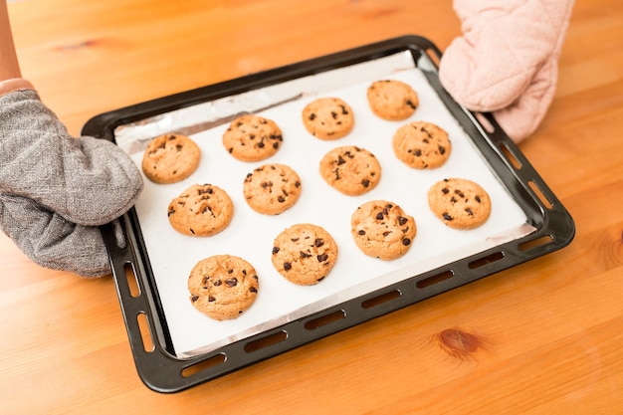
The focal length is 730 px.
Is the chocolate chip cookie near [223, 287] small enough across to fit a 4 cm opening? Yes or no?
no
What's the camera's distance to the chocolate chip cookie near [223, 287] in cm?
72.8
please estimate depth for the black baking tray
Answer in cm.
70.6
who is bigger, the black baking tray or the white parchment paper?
black baking tray
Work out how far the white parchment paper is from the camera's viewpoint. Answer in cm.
81.3
